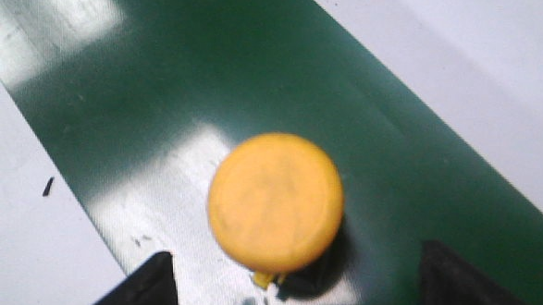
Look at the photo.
How far apart sideways are the gripper tips and the yellow button at (x=276, y=191), and in what direction?
-> left 0.7 cm
Relative to the claw's center line in the wrist camera, how far up or down is the yellow button at (x=276, y=191)?
1) up 2.1 cm 2) down 2.1 cm
-> 1
Measured only along the gripper's pointing direction, how far away from the fingertips is the yellow button at (x=276, y=191)?
-> 1.0 cm
